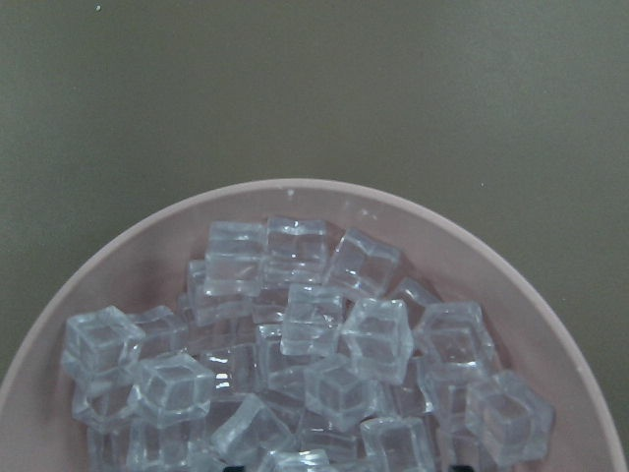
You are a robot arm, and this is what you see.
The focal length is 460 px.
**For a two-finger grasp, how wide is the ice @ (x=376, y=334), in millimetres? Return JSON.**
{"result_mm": 27}

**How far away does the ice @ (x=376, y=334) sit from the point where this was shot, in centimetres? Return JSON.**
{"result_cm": 17.8}

